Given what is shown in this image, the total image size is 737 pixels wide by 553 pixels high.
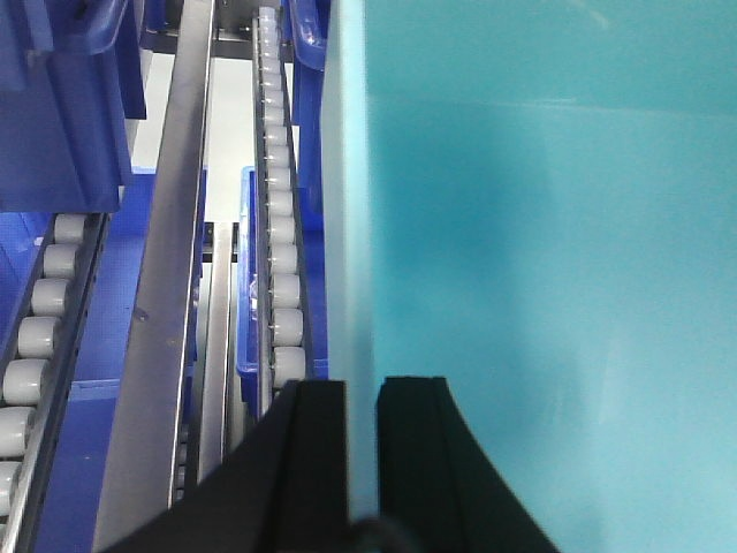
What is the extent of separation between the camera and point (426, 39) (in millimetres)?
231

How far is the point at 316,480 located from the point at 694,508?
17.2 centimetres

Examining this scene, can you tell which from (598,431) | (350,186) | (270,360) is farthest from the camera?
(270,360)

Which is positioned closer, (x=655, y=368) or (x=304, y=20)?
(x=655, y=368)

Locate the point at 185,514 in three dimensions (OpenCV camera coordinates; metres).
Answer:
(-0.021, 0.033, 0.071)

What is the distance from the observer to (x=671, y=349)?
20.5 centimetres

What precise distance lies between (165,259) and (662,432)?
13.73 inches

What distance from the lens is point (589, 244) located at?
211mm

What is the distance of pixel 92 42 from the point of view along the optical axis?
0.34m

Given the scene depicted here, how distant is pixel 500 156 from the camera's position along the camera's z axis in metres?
0.22

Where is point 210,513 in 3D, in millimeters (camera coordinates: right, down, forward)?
(-18, 33, 71)

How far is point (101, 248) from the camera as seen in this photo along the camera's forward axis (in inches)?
19.84

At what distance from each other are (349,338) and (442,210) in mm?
111

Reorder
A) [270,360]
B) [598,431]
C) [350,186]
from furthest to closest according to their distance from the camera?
1. [270,360]
2. [598,431]
3. [350,186]

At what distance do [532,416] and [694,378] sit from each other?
5.9cm

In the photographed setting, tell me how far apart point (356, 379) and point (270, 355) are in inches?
13.23

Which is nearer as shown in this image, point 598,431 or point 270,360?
point 598,431

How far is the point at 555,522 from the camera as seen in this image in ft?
0.65

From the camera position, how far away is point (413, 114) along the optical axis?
0.23 meters

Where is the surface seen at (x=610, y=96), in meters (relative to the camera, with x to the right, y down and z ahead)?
(0.101, -0.061, 0.225)

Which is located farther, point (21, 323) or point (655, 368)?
point (21, 323)

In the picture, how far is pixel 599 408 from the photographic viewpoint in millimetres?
203

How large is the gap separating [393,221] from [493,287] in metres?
0.04
